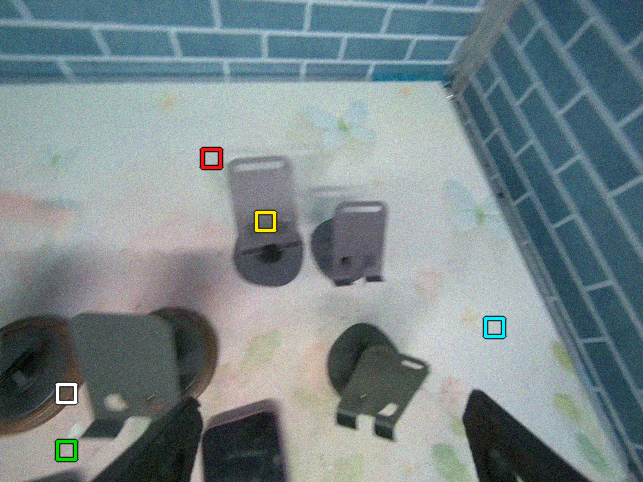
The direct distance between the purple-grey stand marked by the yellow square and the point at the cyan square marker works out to thirty-one centimetres.
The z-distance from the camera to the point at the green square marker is twenty-four centimetres.
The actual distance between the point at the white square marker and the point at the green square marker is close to four centimetres.
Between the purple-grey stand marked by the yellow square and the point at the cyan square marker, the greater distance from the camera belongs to the point at the cyan square marker.
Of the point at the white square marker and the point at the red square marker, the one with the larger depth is the point at the red square marker.
